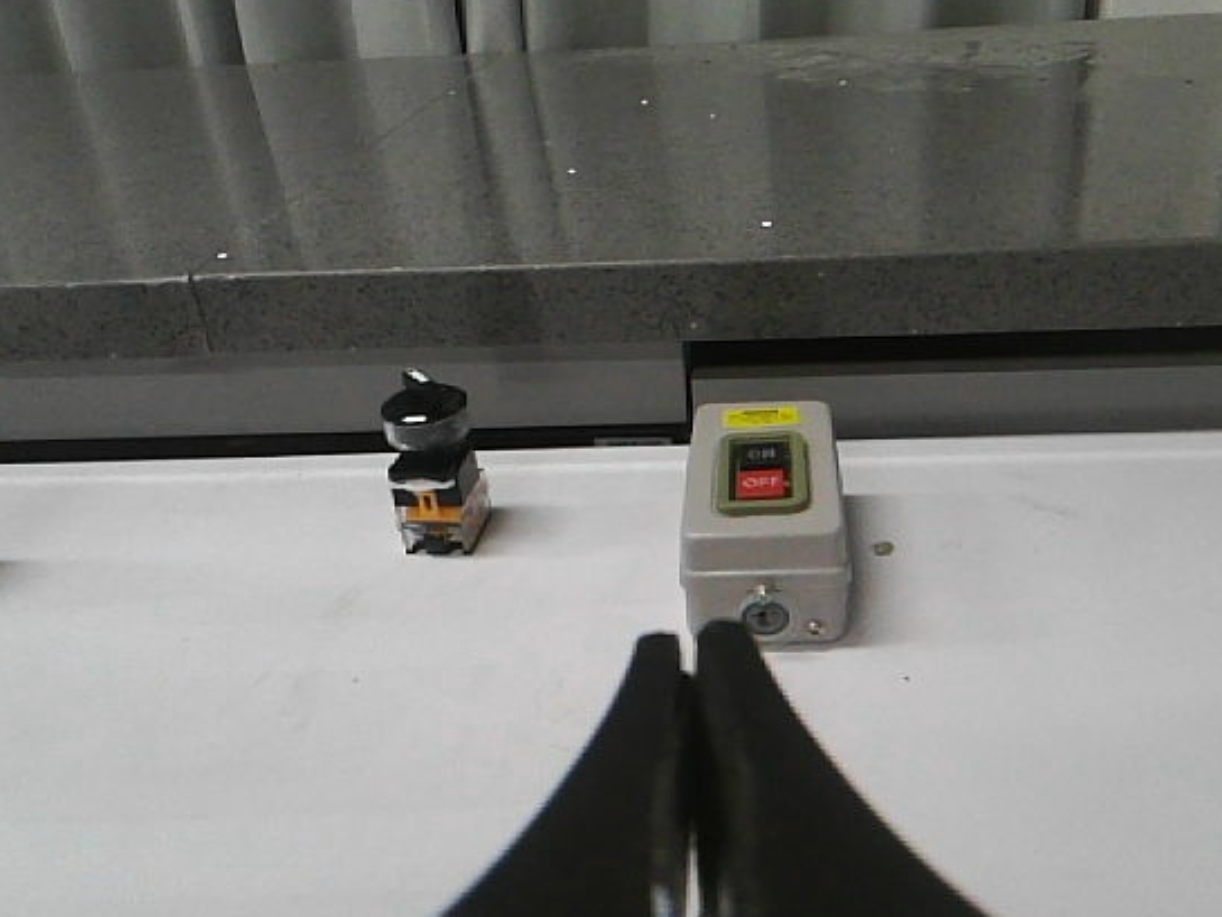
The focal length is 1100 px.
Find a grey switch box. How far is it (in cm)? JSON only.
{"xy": [765, 528], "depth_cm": 37.7}
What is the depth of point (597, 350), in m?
0.516
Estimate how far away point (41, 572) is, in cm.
47.2
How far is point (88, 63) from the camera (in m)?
1.093
